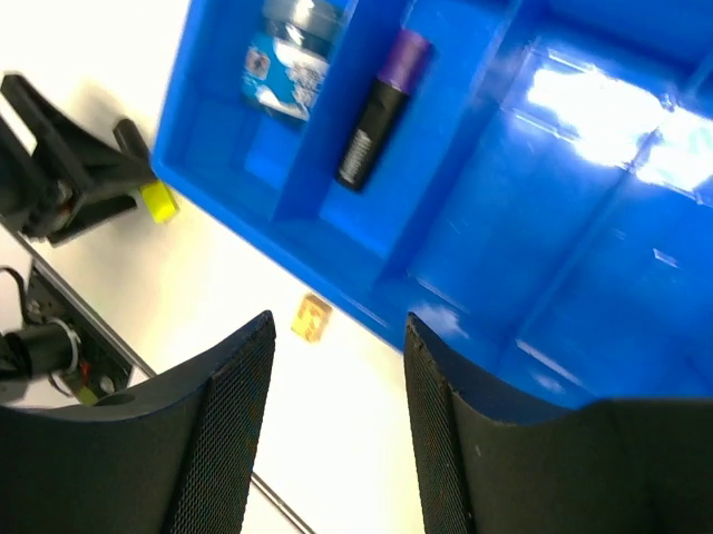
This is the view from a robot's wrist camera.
width across the black purple-capped marker at column 377, row 117 ... 23 millimeters
the black purple-capped marker at column 377, row 117 depth ... 280 millimeters
the blue roll at column 287, row 53 distance to camera ... 250 millimeters
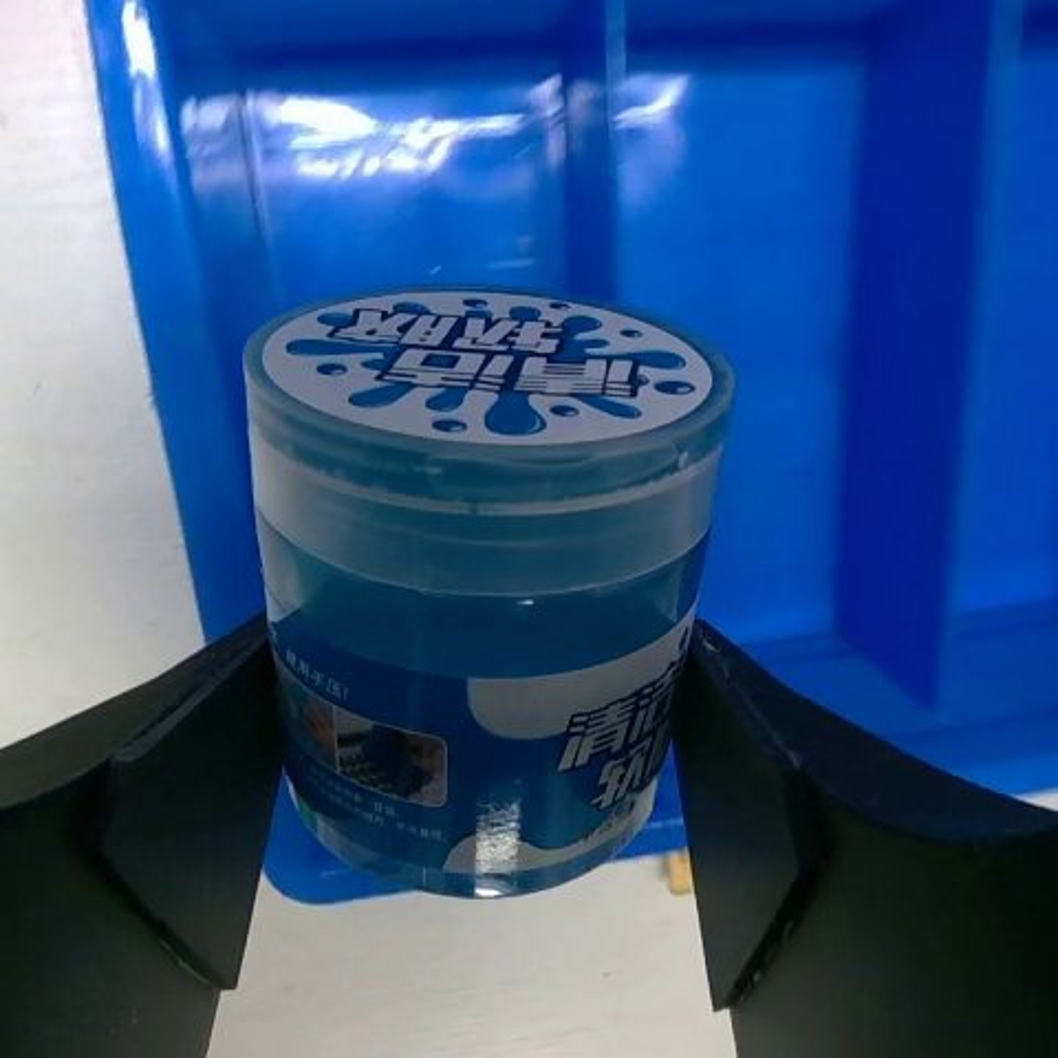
width across the blue roll at column 488, row 554 ... 57 millimeters
the blue roll at column 488, row 554 depth ... 94 millimeters
the blue tray at column 926, row 331 distance to camera ... 221 millimeters
